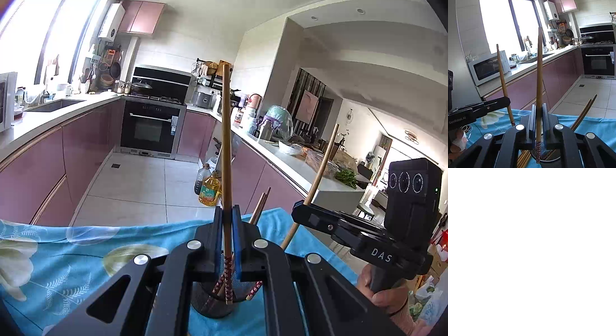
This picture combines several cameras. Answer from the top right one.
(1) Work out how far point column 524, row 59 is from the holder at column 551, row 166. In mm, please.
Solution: Around 1601 mm, point to point.
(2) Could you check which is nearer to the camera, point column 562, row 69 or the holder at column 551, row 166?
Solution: The holder at column 551, row 166 is closest.
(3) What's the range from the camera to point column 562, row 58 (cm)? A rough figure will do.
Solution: Point column 562, row 58 sits about 161 cm away.
